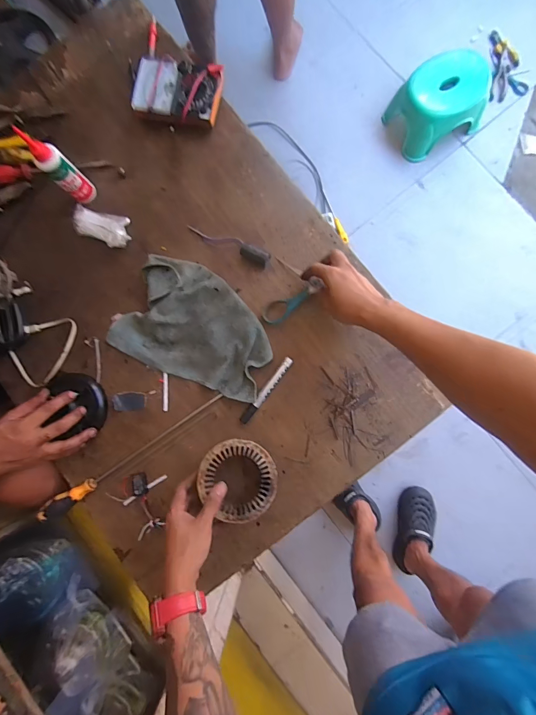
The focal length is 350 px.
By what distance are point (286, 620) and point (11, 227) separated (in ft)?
4.020

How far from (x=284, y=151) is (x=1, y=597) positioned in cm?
150.7

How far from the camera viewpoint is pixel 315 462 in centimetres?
58.6

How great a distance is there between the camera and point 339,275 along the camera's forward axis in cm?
49.0

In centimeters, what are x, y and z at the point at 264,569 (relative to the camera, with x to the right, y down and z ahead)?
(-1.2, 65.8, 107.4)

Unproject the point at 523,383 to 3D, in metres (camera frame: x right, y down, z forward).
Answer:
(0.210, 0.021, 0.284)

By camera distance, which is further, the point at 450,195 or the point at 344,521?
the point at 450,195

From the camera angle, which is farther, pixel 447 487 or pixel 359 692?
pixel 447 487

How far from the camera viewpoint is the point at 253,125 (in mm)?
1334

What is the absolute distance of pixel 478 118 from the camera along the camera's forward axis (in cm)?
127.6

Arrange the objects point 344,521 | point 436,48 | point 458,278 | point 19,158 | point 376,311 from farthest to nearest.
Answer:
point 436,48 → point 458,278 → point 344,521 → point 19,158 → point 376,311

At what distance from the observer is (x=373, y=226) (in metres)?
1.290

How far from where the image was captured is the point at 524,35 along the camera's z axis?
1347mm

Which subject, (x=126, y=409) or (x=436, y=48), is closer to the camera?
(x=126, y=409)

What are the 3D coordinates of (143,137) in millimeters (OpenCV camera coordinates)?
(-238, -419, 662)

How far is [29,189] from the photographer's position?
0.651m

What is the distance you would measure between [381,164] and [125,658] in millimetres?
1623

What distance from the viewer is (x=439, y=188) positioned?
1.281m

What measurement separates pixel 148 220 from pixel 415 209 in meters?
1.037

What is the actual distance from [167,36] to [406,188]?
94.4cm

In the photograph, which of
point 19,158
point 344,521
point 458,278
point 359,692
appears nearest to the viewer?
point 359,692

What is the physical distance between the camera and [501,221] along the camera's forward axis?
1232 mm

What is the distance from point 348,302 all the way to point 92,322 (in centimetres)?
46.4
